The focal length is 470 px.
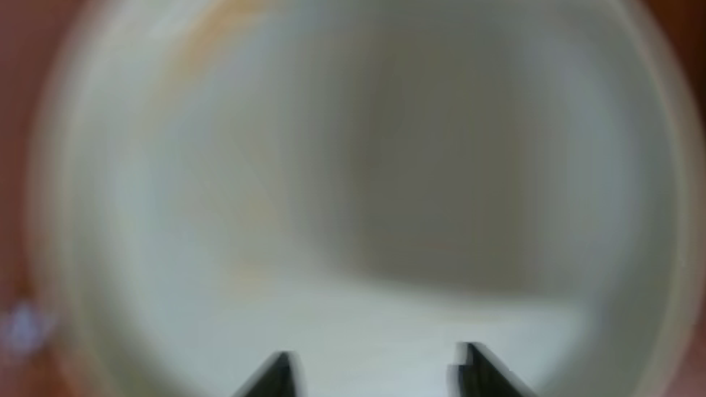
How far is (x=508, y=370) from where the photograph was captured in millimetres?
126

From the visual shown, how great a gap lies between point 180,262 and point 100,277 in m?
0.029

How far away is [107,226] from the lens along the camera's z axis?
0.535 feet

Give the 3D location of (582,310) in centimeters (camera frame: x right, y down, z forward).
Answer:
(6.1, 3.0, 12.1)

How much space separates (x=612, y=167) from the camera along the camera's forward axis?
120 mm

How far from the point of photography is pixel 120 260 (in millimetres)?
162

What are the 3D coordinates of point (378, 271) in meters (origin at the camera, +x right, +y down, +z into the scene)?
(0.008, 0.022, 0.139)

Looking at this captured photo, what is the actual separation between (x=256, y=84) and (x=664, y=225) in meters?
0.123

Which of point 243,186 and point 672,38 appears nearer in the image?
point 672,38

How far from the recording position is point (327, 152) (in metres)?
0.144

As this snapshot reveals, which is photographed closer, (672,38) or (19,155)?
(672,38)

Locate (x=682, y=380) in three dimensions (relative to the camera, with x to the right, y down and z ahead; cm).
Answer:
(8.6, 4.7, 11.7)

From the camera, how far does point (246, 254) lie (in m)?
0.153

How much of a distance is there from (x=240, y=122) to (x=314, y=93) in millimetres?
27

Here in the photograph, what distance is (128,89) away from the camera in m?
0.162

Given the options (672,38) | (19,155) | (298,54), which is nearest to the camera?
(672,38)

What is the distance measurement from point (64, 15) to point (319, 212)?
0.132 m

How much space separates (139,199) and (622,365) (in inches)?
6.18

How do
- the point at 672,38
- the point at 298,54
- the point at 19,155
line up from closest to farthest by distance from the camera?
1. the point at 672,38
2. the point at 298,54
3. the point at 19,155

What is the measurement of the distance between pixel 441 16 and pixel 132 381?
159 mm

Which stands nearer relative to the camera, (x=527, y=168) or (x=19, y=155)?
(x=527, y=168)

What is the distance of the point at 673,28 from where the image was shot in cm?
11.7

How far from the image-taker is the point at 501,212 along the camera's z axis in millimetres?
128
